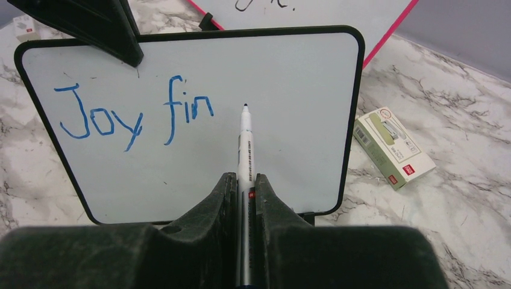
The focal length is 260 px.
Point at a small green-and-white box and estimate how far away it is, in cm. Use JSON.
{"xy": [395, 148], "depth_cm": 35.7}
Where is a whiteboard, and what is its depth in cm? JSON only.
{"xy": [295, 91], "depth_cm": 24.6}
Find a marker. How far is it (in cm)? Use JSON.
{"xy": [245, 144], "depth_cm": 16.1}
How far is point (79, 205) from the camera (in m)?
0.343
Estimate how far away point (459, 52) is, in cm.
48.8
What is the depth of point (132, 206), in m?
0.296
